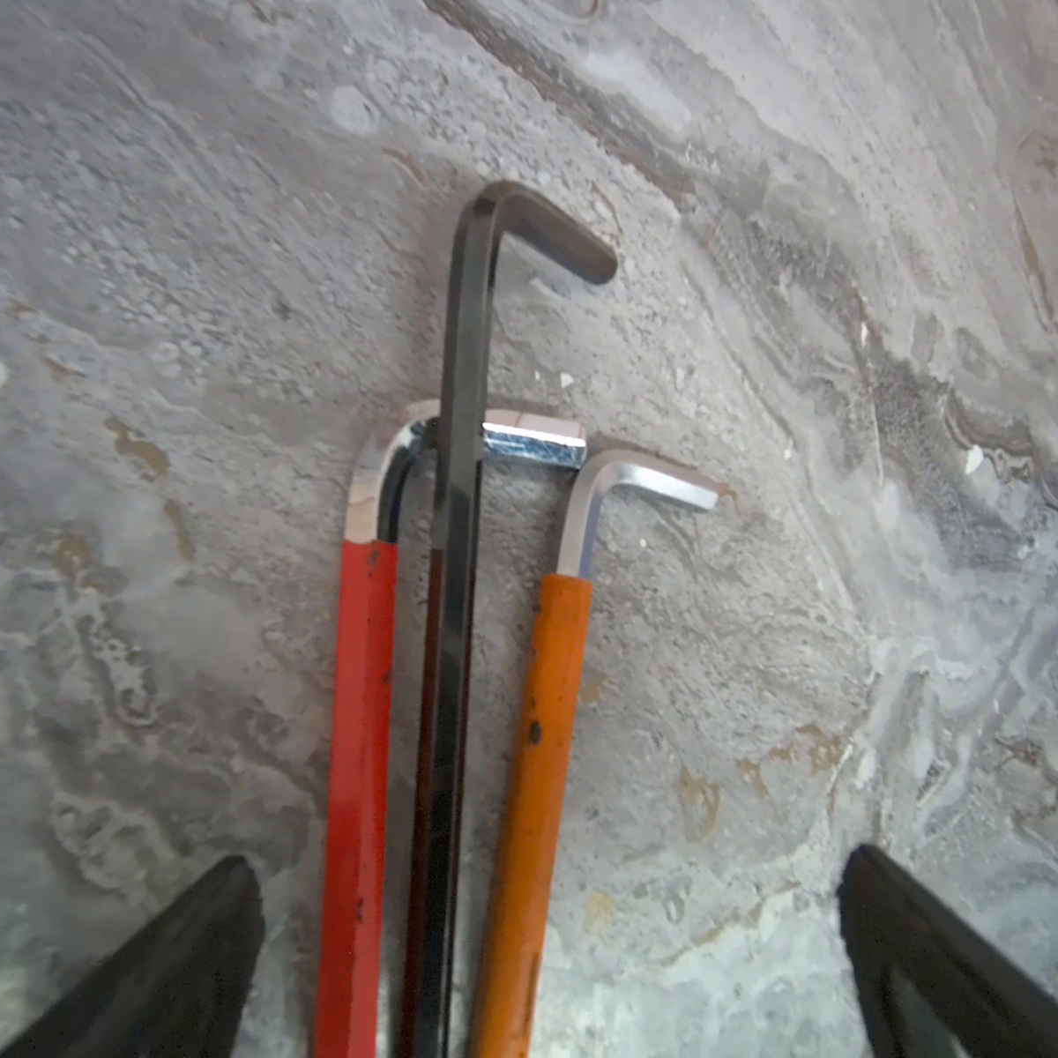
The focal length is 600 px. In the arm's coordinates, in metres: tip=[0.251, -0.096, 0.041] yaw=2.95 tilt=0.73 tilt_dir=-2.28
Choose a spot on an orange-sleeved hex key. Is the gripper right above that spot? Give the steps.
Orange-sleeved hex key: at (542, 733)
Spot straight below the gripper: (476, 828)
Error right in the picture ≈ 0.011 m
Error up in the picture ≈ 0.018 m
Picture right, in the arm's axes = (cos(yaw), sin(yaw)) = (cos(2.95), sin(2.95)) = (-0.982, 0.190)
Picture up, in the arm's axes = (-sin(yaw), cos(yaw)) = (-0.190, -0.982)
Move = error right * picture right + error up * picture up = 0.011 * (-0.982, 0.190) + 0.018 * (-0.190, -0.982) = (-0.014, -0.016) m
Goal = tip + move = (0.251, -0.096) + (-0.014, -0.016) = (0.237, -0.112) m
Distance to move = sqrt((-0.014)^2 + (-0.016)^2) = 0.021 m
Lined up (within 0.02 m)? 0.021 >= 0.02, so no
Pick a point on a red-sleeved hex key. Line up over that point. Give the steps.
Red-sleeved hex key: at (363, 688)
Spot straight below the gripper: (476, 828)
Error right in the picture ≈ -0.026 m
Error up in the picture ≈ 0.029 m
Picture right, in the arm's axes = (cos(yaw), sin(yaw)) = (cos(2.95), sin(2.95)) = (-0.982, 0.190)
Picture up, in the arm's axes = (-sin(yaw), cos(yaw)) = (-0.190, -0.982)
Move = error right * picture right + error up * picture up = -0.026 * (-0.982, 0.190) + 0.029 * (-0.190, -0.982) = (0.020, -0.033) m
Goal = tip + move = (0.251, -0.096) + (0.020, -0.033) = (0.271, -0.129) m
Distance to move = sqrt(0.020^2 + (-0.033)^2) = 0.039 m
Lined up to begin with (within 0.02 m)? 0.039 >= 0.02, so no
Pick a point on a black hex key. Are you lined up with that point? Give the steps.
Black hex key: at (461, 366)
Spot straight below the gripper: (476, 828)
Error right in the picture ≈ -0.010 m
Error up in the picture ≈ 0.086 m
Picture right, in the arm's axes = (cos(yaw), sin(yaw)) = (cos(2.95), sin(2.95)) = (-0.982, 0.190)
Picture up, in the arm's axes = (-sin(yaw), cos(yaw)) = (-0.190, -0.982)
Move = error right * picture right + error up * picture up = -0.010 * (-0.982, 0.190) + 0.086 * (-0.190, -0.982) = (-0.007, -0.086) m
Goal = tip + move = (0.251, -0.096) + (-0.007, -0.086) = (0.244, -0.182) m
Distance to move = sqrt((-0.007)^2 + (-0.086)^2) = 0.086 m
Lined up (within 0.02 m)? 0.086 >= 0.02, so no
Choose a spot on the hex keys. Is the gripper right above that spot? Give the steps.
Hex keys: at (461, 642)
Spot straight below the gripper: (476, 828)
Error right in the picture ≈ -0.008 m
Error up in the picture ≈ 0.036 m
Picture right, in the arm's axes = (cos(yaw), sin(yaw)) = (cos(2.95), sin(2.95)) = (-0.982, 0.190)
Picture up, in the arm's axes = (-sin(yaw), cos(yaw)) = (-0.190, -0.982)
Move = error right * picture right + error up * picture up = -0.008 * (-0.982, 0.190) + 0.036 * (-0.190, -0.982) = (0.001, -0.037) m
Goal = tip + move = (0.251, -0.096) + (0.001, -0.037) = (0.252, -0.133) m
Distance to move = sqrt(0.001^2 + (-0.037)^2) = 0.037 m
Lined up (within 0.02 m)? 0.037 >= 0.02, so no
